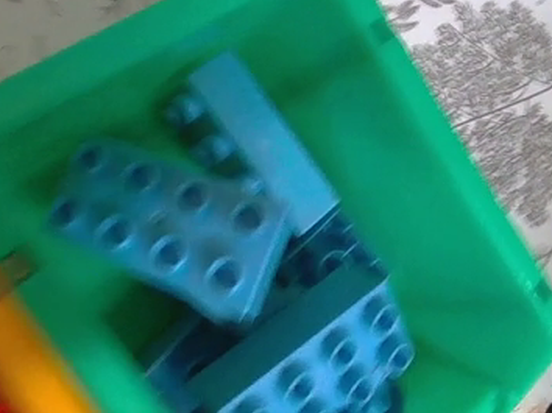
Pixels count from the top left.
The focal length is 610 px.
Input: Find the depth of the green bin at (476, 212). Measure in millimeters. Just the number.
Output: 175
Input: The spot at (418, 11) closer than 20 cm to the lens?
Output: No
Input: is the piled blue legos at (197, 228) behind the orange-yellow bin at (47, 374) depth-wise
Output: Yes
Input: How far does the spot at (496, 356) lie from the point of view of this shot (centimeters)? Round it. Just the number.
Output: 21
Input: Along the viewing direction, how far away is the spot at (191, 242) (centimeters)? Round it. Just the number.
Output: 17
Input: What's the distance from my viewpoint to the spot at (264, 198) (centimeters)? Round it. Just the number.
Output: 17
